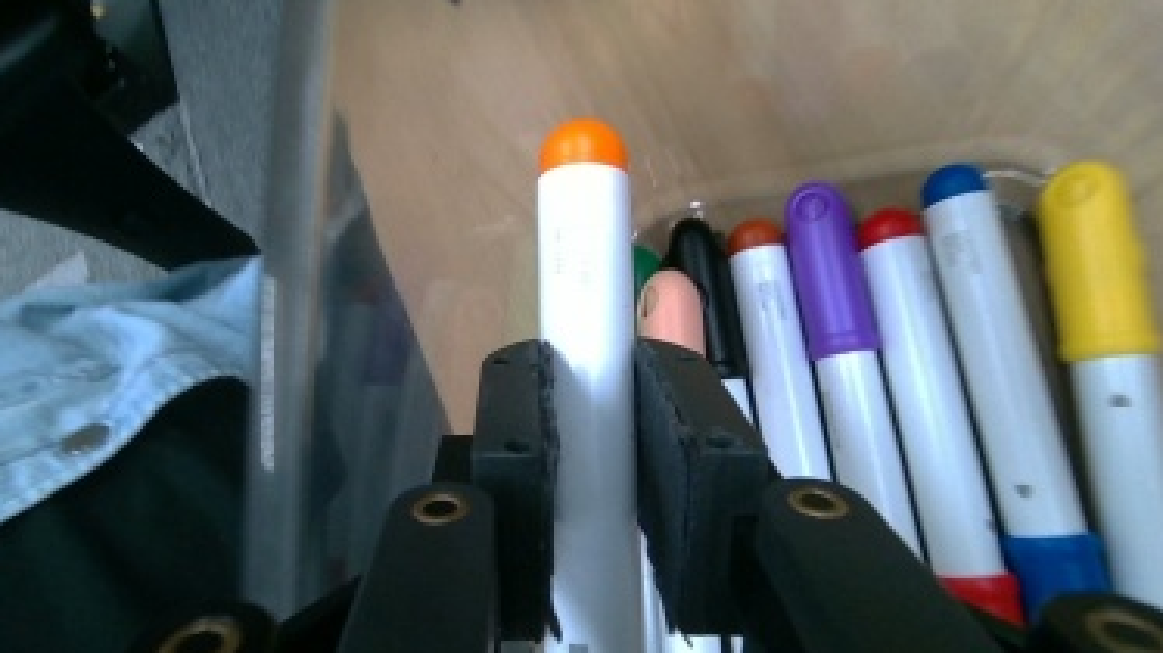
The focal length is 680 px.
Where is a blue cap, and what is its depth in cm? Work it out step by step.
Location: (1055, 564)
Opposite edges: (1021, 578), (1099, 548)
Size in pixels = √((1099 - 1021)² + (578 - 548)²) = 84 px
Real size ≈ 1.7 cm
Distance from the camera = focal length · real size / size in pixels = 680 · 1.7 / 84 = 13.8 cm
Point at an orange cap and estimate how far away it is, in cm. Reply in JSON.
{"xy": [583, 138], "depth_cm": 9.6}
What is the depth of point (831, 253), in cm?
17.0
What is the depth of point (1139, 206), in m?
0.17
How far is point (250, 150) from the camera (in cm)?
110.0
